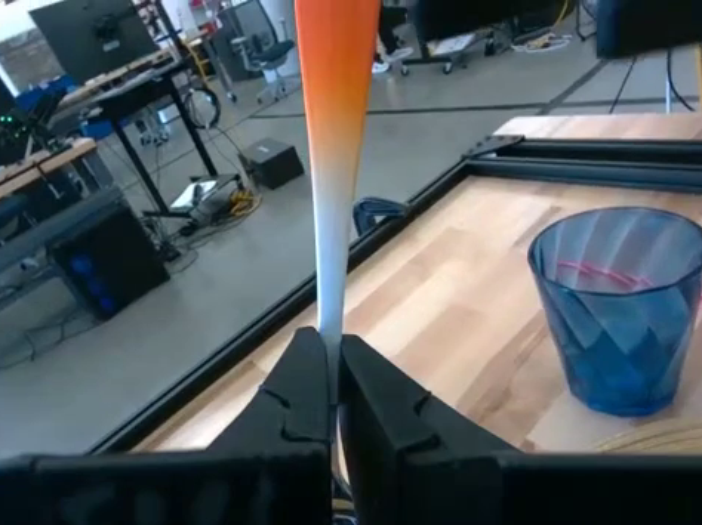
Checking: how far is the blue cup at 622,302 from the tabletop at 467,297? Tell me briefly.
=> From the blue cup at 622,302 to the tabletop at 467,297 it is 20.7 cm.
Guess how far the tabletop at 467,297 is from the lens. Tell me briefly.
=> From where the picture was taken, the tabletop at 467,297 is about 45.9 cm away.
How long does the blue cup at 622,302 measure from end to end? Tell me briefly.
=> At full length, the blue cup at 622,302 measures close to 13.1 cm.
